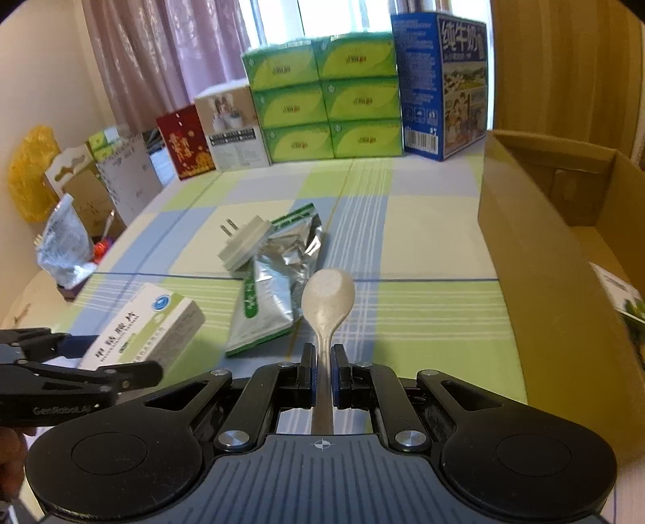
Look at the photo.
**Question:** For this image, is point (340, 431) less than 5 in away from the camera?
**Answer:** no

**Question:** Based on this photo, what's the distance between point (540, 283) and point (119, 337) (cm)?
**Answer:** It comes to 32.7 cm.

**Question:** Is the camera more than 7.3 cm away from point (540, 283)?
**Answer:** yes

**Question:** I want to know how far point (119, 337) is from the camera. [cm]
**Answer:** About 20.3 cm from the camera.

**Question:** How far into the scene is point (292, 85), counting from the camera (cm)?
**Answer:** It's roughly 45.6 cm from the lens.

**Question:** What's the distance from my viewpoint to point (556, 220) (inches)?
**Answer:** About 5.8 in from the camera.

